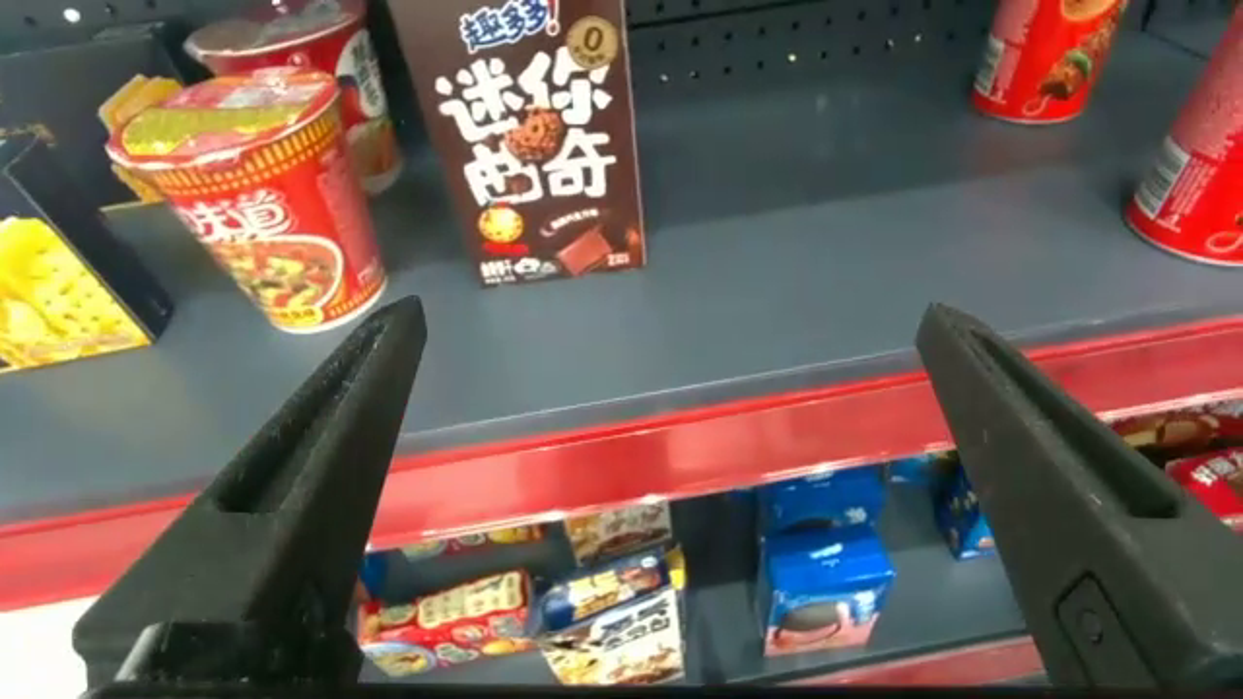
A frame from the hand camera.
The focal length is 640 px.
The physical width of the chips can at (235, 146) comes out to 7.4 centimetres.
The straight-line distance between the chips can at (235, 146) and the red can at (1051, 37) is 43.3 centimetres.
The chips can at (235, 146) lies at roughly 23.3 centimetres from the camera.
